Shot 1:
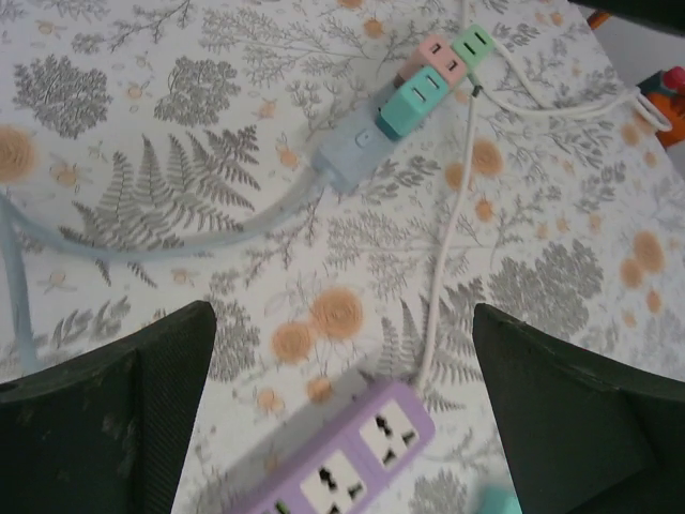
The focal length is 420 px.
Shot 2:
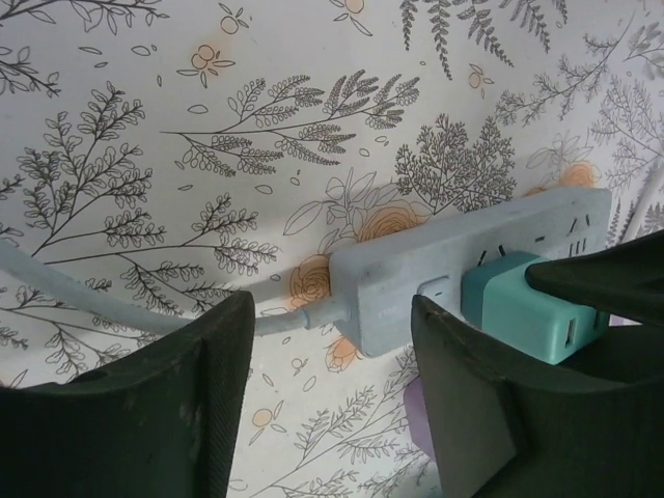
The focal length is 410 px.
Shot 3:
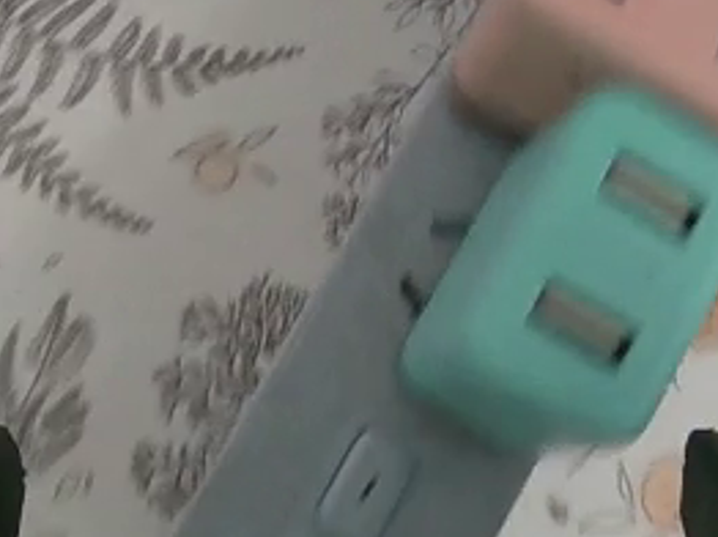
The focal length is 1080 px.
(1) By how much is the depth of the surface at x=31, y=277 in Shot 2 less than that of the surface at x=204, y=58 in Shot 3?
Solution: 73 millimeters
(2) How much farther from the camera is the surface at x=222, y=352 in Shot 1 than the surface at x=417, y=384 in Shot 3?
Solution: 152 millimeters
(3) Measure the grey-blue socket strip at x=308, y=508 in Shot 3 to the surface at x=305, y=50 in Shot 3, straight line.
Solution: roughly 96 millimeters
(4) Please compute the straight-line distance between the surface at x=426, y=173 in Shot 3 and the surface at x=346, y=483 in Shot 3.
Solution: roughly 43 millimeters
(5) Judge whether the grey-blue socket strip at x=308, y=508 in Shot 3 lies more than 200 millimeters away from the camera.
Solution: no
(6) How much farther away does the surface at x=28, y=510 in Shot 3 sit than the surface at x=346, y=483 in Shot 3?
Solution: roughly 43 millimeters
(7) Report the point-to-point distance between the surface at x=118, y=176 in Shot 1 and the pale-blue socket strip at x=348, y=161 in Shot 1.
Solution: roughly 166 millimeters
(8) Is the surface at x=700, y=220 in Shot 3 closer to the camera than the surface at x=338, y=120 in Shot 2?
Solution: yes
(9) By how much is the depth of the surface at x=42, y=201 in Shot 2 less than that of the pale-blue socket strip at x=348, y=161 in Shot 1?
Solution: 199 millimeters
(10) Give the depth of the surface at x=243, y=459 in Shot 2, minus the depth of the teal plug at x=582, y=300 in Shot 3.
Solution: 59 millimeters
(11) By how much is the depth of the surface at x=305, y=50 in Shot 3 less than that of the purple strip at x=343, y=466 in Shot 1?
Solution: 64 millimeters
